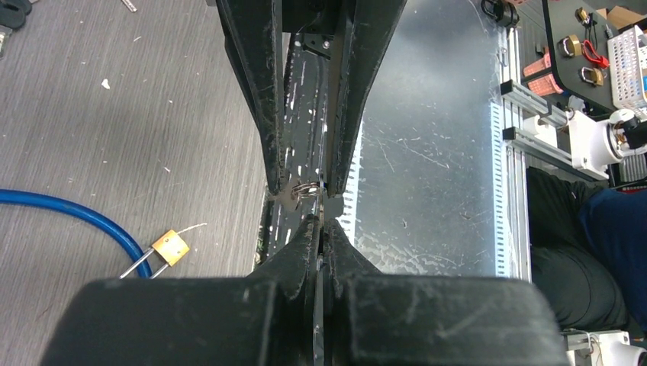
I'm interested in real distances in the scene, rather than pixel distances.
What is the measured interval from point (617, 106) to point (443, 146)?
1014 mm

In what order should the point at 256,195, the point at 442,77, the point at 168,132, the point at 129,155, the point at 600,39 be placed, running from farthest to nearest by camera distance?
the point at 600,39 > the point at 442,77 > the point at 256,195 > the point at 168,132 > the point at 129,155

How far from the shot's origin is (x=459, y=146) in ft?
2.062

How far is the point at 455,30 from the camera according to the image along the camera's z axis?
0.686m

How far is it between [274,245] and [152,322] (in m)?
0.384

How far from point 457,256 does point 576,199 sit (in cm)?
57.6

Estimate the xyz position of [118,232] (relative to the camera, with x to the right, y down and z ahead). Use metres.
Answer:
(-0.199, 0.046, 0.319)

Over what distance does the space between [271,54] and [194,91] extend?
0.323 meters

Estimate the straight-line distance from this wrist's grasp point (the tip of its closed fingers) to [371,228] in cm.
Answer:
34.7

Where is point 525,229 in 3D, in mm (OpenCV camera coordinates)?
(433, 94, 702)

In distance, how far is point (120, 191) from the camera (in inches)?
13.08

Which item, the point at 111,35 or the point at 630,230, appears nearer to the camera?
the point at 111,35

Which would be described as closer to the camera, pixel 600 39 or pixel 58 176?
pixel 58 176

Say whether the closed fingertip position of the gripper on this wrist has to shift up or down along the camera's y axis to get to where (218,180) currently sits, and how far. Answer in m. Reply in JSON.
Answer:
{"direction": "up", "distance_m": 0.023}

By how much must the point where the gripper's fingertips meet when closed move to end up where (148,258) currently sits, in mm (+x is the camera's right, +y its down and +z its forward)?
(-177, 57, 187)

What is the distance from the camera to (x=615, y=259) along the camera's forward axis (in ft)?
2.502

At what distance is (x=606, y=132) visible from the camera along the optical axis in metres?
0.783

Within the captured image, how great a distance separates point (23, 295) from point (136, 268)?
86mm

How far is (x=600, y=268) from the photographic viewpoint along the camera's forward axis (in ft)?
2.458

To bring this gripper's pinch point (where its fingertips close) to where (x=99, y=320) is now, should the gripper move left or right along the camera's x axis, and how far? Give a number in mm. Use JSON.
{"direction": "left", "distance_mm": 19}

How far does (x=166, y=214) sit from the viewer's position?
13.83 inches

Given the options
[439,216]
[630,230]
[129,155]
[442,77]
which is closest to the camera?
[129,155]

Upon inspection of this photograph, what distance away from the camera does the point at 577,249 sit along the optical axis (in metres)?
0.799

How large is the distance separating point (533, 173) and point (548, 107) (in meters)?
0.203

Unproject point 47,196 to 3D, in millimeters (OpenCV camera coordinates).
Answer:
(-251, 10, 297)

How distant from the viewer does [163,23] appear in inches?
15.03

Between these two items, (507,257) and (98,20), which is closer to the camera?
(98,20)
